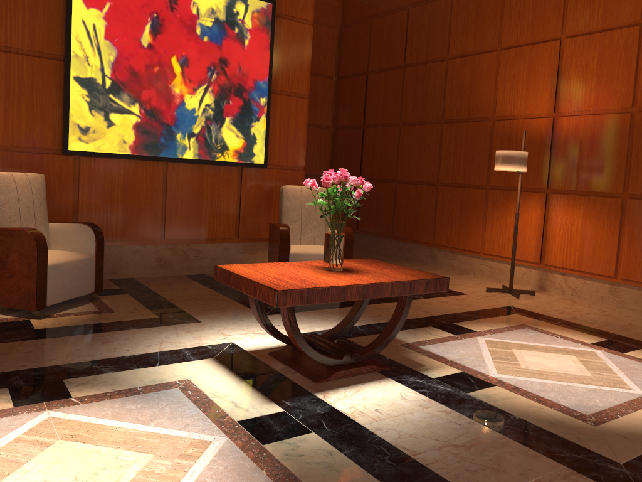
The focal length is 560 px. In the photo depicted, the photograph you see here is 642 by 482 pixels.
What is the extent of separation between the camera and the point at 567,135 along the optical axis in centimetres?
572

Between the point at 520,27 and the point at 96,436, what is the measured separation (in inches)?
231

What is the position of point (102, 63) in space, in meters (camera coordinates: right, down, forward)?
(-1.92, -1.36, 4.89)

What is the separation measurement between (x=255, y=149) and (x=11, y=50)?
2.33 meters

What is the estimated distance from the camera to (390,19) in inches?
314

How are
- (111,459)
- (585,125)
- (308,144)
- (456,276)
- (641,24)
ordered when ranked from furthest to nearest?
(308,144) → (456,276) → (585,125) → (641,24) → (111,459)

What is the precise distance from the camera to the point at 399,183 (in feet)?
25.6

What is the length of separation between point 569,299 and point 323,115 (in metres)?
4.85

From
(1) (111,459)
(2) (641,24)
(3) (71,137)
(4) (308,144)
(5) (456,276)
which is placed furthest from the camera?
(4) (308,144)

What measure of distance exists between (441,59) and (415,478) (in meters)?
6.10

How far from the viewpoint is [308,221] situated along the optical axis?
5.66m

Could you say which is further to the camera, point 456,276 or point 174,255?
point 456,276

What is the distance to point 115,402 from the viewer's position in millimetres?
2521

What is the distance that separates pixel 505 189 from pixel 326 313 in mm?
3046

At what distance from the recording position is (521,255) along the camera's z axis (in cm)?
616

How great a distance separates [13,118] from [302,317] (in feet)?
9.51

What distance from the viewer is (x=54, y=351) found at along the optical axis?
3150mm

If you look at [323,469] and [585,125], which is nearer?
[323,469]

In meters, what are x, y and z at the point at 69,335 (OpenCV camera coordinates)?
(-1.56, 0.72, 3.45)

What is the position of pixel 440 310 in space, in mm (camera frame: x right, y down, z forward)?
(1017, 785, 4731)

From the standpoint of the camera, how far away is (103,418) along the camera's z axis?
2357 mm

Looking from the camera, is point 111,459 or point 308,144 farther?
point 308,144

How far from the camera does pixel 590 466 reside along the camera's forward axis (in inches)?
86.6
